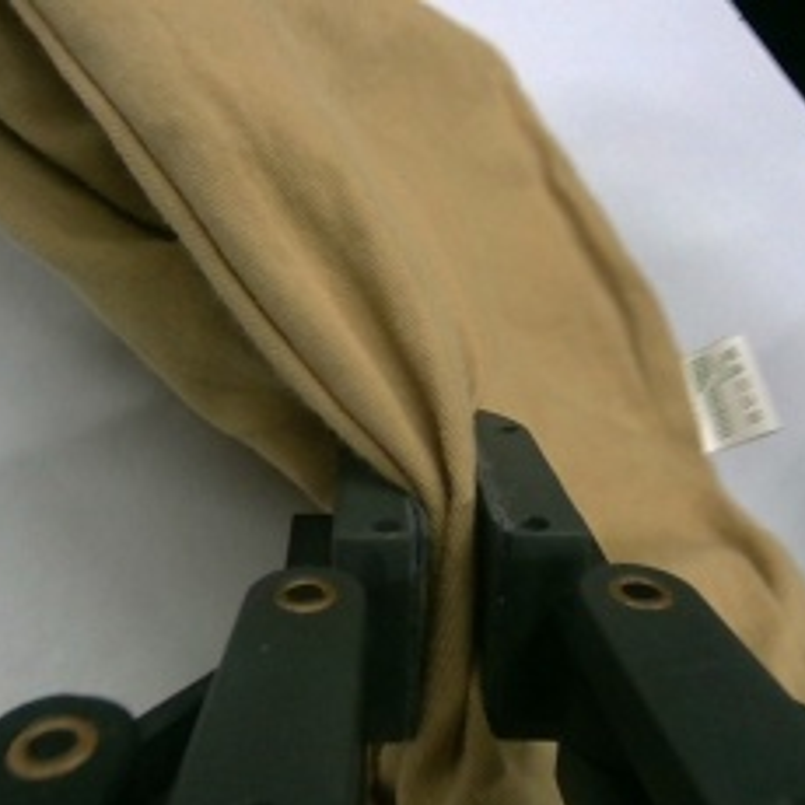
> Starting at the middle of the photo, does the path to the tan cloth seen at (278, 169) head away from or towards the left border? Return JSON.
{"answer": "towards"}
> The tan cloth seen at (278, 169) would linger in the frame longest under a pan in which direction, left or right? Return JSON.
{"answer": "left"}
